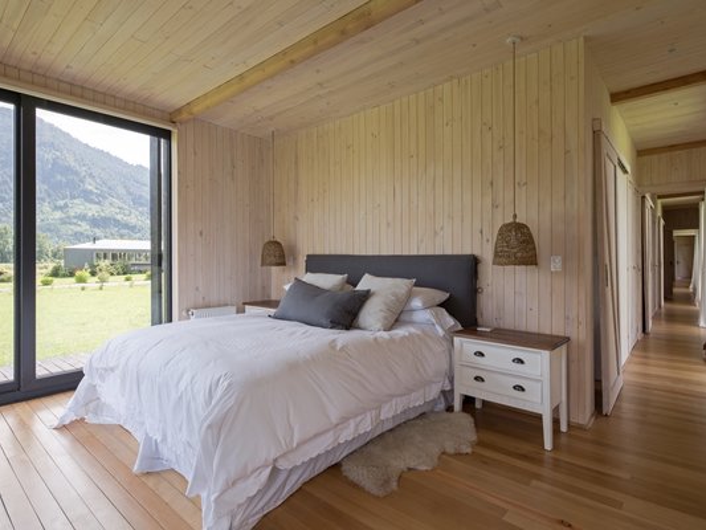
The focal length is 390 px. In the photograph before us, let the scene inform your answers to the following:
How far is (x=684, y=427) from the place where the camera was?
2.60m

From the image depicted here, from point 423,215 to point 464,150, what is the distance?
0.66 meters

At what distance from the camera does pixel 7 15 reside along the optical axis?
8.39 feet

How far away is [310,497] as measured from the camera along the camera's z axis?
1954 millimetres

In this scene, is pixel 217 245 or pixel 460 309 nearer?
pixel 460 309

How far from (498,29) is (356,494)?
2960 mm

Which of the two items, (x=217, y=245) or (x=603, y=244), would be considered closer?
(x=603, y=244)

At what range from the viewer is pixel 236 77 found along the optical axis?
3383mm

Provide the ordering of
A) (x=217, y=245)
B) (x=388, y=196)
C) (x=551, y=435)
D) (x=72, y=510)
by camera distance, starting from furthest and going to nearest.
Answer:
(x=217, y=245) > (x=388, y=196) > (x=551, y=435) > (x=72, y=510)

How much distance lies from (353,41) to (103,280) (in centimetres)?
319

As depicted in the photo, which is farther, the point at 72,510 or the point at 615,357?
the point at 615,357

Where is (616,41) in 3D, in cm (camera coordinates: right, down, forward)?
(185, -157, 266)

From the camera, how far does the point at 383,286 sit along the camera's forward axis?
3122 mm

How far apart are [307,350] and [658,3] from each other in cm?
292

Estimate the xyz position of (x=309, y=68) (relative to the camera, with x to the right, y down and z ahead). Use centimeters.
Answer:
(-35, -160, 317)

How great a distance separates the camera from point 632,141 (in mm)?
4927

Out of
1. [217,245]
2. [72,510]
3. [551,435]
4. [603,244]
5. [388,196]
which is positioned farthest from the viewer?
[217,245]

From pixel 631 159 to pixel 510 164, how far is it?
3017 mm

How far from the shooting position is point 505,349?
2.51 meters

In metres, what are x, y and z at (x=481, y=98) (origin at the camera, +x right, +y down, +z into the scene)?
(1.05, -1.36, 3.14)

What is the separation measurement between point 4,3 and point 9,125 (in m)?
1.23

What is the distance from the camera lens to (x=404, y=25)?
100 inches

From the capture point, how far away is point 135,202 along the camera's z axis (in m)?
4.09
